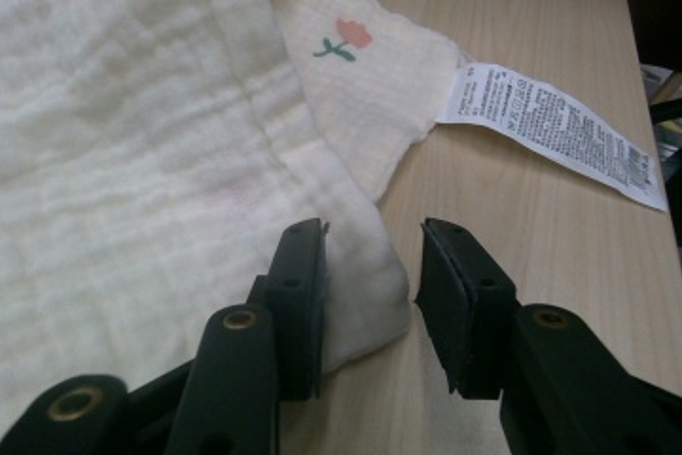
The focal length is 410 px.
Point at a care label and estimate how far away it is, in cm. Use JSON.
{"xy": [499, 99], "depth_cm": 16.1}
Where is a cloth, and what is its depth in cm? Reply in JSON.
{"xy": [133, 156], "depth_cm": 12.2}
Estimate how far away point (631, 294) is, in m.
0.13
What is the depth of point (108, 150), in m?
0.12
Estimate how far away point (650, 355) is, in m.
0.12
